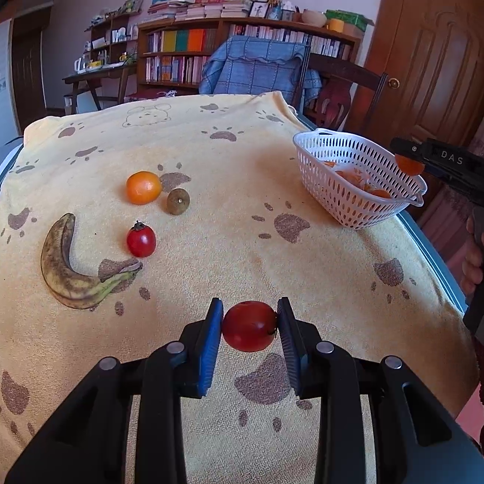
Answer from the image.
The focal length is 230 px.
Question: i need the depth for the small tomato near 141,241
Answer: It's roughly 18.7 centimeters from the lens.

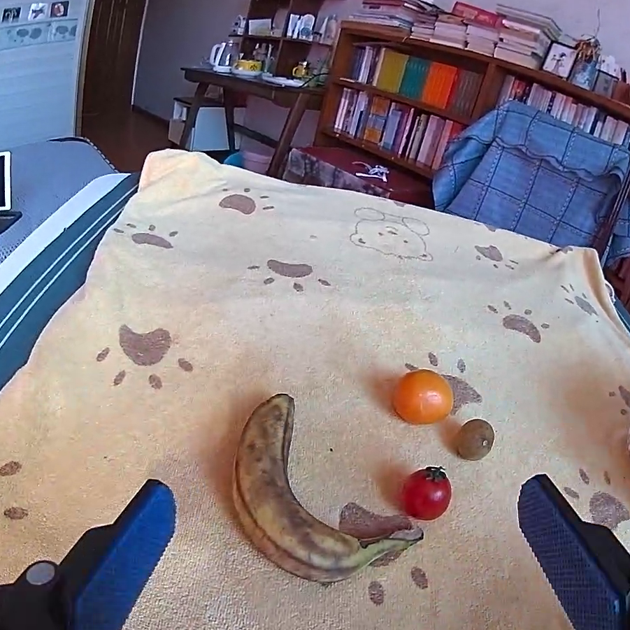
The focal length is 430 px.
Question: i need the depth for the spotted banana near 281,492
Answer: It's roughly 20.5 centimeters from the lens.

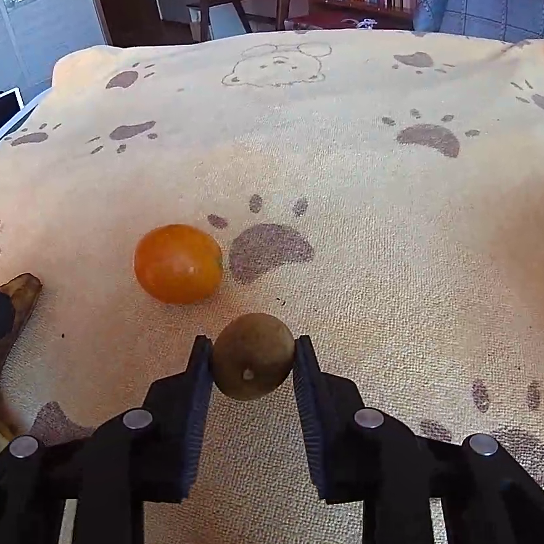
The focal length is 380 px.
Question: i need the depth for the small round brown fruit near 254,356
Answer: It's roughly 10.9 centimeters from the lens.

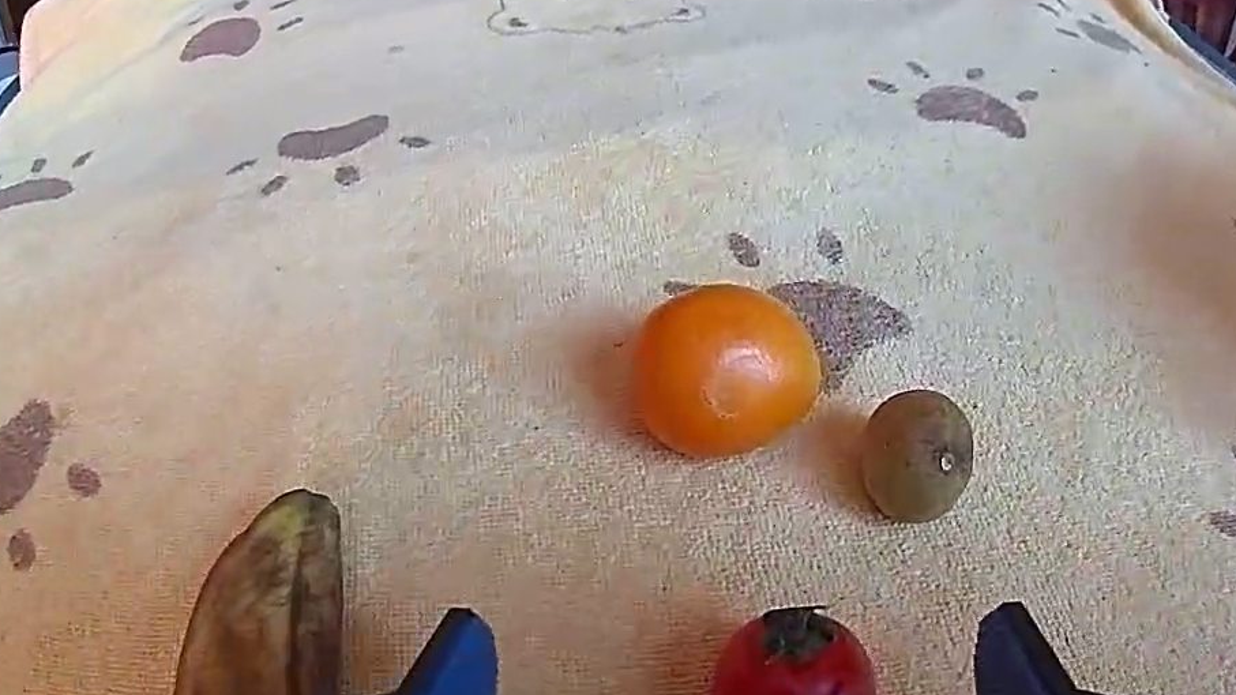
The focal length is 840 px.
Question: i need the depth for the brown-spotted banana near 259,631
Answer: It's roughly 12.5 centimeters from the lens.

